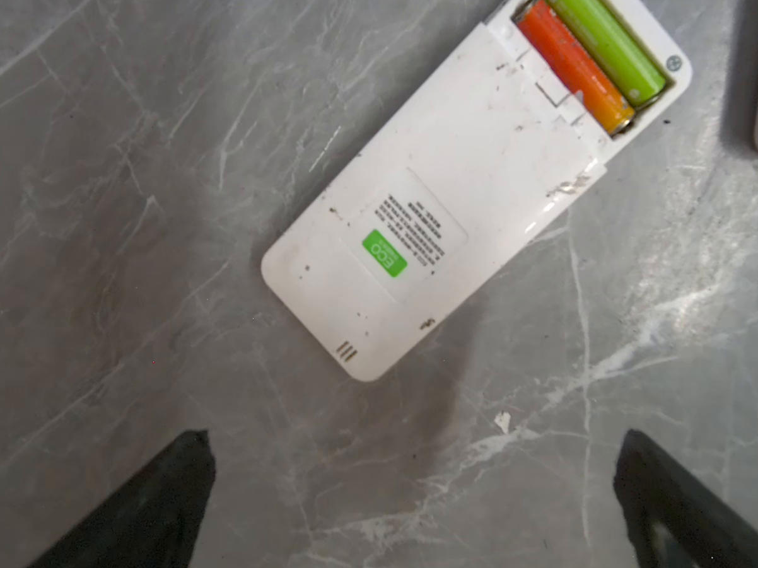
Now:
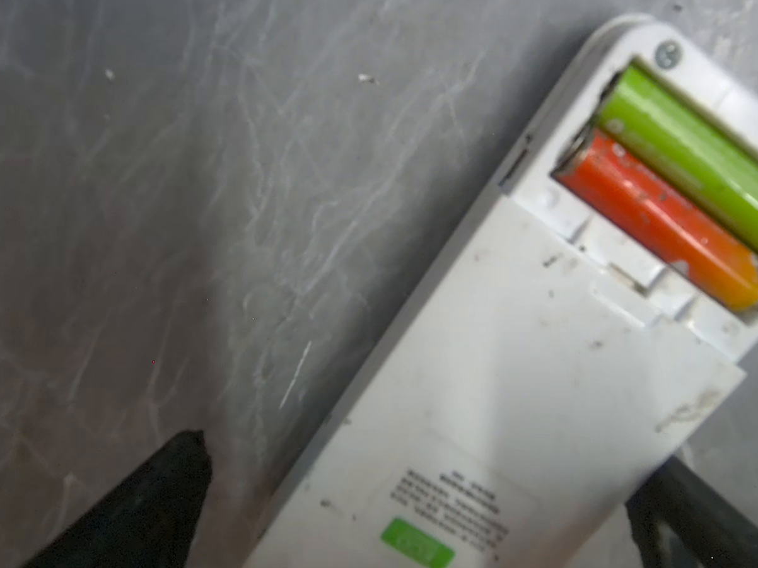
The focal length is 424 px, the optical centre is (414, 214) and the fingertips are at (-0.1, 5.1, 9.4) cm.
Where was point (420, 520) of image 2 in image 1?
[390, 234]
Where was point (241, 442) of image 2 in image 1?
[276, 192]
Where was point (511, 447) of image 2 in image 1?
[456, 191]
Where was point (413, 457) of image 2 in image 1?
[394, 186]
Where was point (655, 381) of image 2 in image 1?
[551, 161]
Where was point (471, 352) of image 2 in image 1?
[444, 119]
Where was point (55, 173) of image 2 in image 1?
out of view
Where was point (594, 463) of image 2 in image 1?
[505, 212]
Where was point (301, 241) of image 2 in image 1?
[350, 53]
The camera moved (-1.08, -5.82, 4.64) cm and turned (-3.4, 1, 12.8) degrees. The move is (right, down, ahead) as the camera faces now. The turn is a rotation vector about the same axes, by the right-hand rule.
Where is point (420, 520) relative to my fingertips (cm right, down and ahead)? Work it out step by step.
Match in image 1: (390, 234)
Lens distortion: small
Without the rotation = (390, 234) rotated by (3.4, -1, -12.8) degrees = (385, 215)
Parallax in y = 215 - 520 = -305 px
Pixels from centre = 215 - 214 = 1 px
Depth = (focal length * move down - pixels from centre * move ahead) / parallax = (424 * (-5.82) - 1 * 4.64) / (-305) = (-2467.68 - 4.64) / (-305) = -2472.32 / (-305) = 8.1 cm
Right of the camera ≈ 0.1 cm
Down from the camera ≈ 5.5 cm
From the fingertips = (right, down, depth) - fingertips = (0.1, 5.5, 8.1) - (-0.1, 5.1, 9.4) = (0.2, 0.4, -1.3) cm
Between the fingers? yes
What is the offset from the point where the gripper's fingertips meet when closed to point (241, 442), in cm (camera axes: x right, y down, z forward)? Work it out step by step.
Match in image 1: (276, 192)
Lens distortion: small
Without the rotation = (276, 192) rotated by (3.4, -1, -12.8) degrees = (263, 199)
Parallax in y = 199 - 442 = -243 px
Pixels from centre = 199 - 214 = -15 px
Depth = (focal length * move down - pixels from centre * move ahead) / parallax = (424 * (-5.82) - (-15) * 4.64) / (-243) = (-2467.68 - (-69.6)) / (-243) = -2398.08 / (-243) = 9.9 cm
Right of the camera ≈ -4.0 cm
Down from the camera ≈ 5.0 cm
From the fingertips = (right, down, depth) - fingertips = (-4.0, 5.0, 9.9) - (-0.1, 5.1, 9.4) = (-3.9, -0.1, 0.5) cm
Between the fingers? maybe
